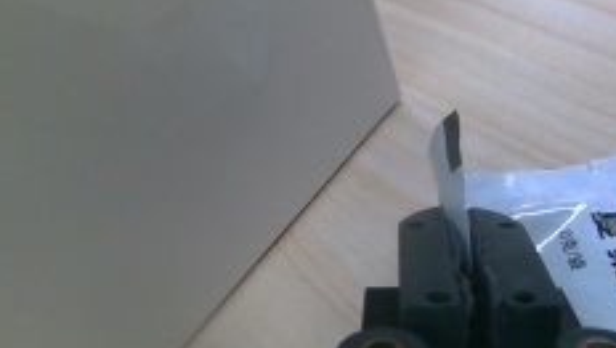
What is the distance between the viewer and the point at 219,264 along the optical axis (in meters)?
0.131

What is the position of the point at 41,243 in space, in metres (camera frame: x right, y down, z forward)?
(-0.042, 0.011, 0.100)

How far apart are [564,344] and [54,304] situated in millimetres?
85

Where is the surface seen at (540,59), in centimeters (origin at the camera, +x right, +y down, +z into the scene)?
(6.3, -3.1, 15.2)

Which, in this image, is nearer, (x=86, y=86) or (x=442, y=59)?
(x=86, y=86)

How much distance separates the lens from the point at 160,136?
0.109m

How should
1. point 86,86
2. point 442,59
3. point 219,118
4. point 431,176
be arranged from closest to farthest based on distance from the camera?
point 86,86 < point 219,118 < point 431,176 < point 442,59

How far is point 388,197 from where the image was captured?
14.1 cm

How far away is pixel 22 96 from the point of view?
9.0 cm

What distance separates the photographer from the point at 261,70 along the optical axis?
0.391ft

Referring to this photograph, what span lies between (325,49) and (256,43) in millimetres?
19

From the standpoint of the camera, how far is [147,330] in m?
0.124

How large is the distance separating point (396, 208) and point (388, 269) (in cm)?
1.7

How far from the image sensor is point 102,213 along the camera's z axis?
0.106 metres

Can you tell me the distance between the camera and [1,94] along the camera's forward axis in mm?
88

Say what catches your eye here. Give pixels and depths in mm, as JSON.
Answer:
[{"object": "box", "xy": [83, 155], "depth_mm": 100}]

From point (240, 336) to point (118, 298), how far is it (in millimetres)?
29

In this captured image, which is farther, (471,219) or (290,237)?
(290,237)
